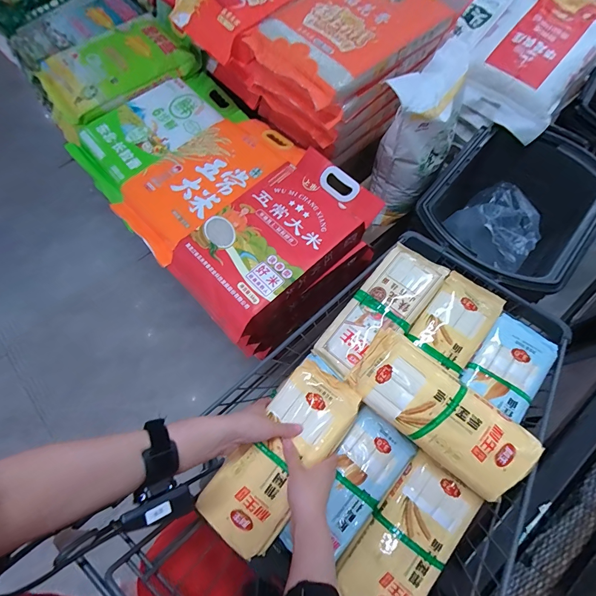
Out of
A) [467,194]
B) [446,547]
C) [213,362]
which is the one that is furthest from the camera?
[213,362]

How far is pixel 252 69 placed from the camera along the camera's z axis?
901 mm

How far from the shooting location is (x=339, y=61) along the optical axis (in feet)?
2.375

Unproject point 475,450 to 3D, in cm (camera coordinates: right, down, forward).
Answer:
(24.9, 21.4, 47.5)

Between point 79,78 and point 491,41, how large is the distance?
128.7 centimetres

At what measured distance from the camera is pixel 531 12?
37.82 inches

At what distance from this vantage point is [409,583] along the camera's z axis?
505 millimetres

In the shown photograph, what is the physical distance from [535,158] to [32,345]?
6.945 ft

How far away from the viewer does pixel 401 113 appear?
0.757 meters

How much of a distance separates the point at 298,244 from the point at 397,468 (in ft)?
1.497

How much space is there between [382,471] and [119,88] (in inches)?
46.24

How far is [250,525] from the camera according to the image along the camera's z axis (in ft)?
1.559

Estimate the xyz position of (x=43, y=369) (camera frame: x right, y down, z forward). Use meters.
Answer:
(-1.148, 0.324, 1.527)

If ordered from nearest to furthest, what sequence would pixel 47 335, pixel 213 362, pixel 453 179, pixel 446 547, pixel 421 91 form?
pixel 446 547 → pixel 421 91 → pixel 453 179 → pixel 213 362 → pixel 47 335

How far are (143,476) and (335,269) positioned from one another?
1.852 ft

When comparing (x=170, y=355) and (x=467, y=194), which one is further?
(x=170, y=355)

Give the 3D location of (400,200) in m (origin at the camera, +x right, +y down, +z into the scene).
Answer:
(0.307, -0.292, 1.011)

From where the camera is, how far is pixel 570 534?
458 mm

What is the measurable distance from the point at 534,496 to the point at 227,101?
118.5cm

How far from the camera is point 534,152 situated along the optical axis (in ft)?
3.296

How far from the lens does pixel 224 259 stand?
2.330ft

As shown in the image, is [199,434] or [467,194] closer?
[199,434]

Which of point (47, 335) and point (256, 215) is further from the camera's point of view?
point (47, 335)
